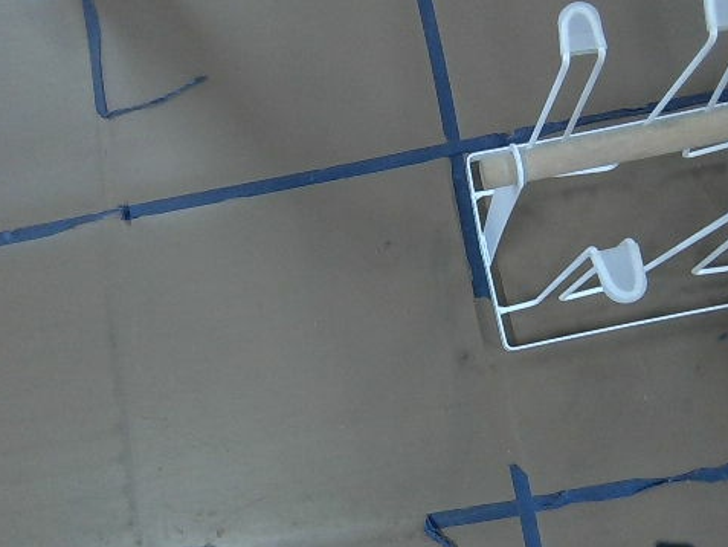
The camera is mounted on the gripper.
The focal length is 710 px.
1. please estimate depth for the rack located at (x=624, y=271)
It's roughly 30.1 centimeters from the lens.
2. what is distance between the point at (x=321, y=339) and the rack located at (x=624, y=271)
My estimate is 22.4 centimeters.
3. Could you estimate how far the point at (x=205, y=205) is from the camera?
About 49.7 centimeters from the camera.
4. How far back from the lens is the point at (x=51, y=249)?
50.3 centimeters.
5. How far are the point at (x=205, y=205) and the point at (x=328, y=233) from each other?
It's about 8.9 centimeters.
